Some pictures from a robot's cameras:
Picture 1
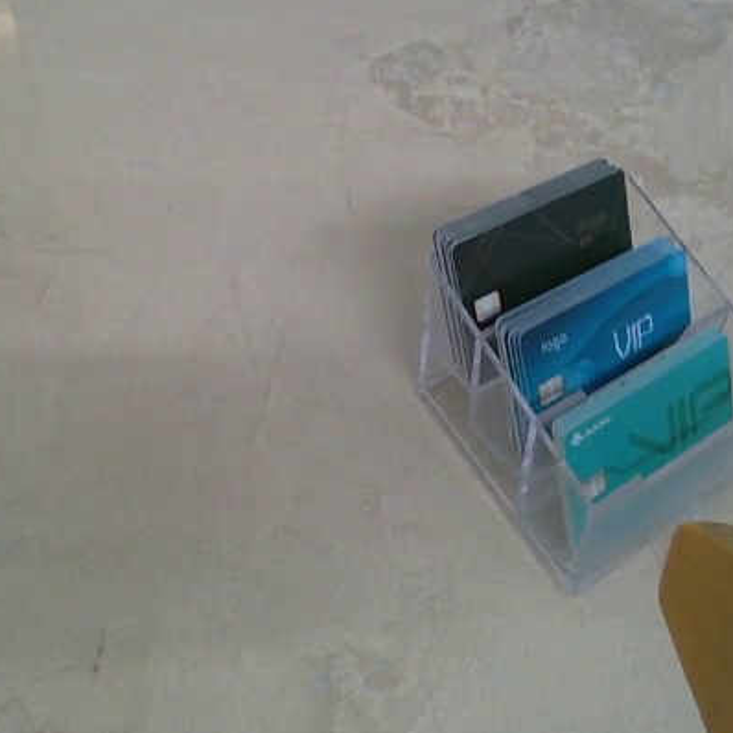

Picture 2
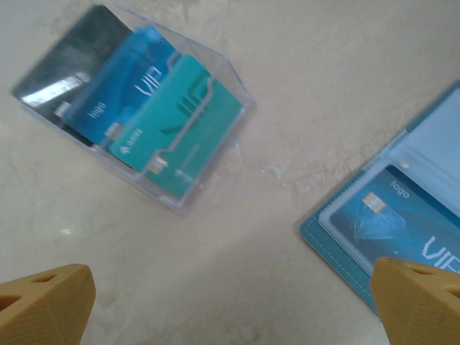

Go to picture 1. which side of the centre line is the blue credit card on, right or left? right
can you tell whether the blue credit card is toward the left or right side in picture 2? left
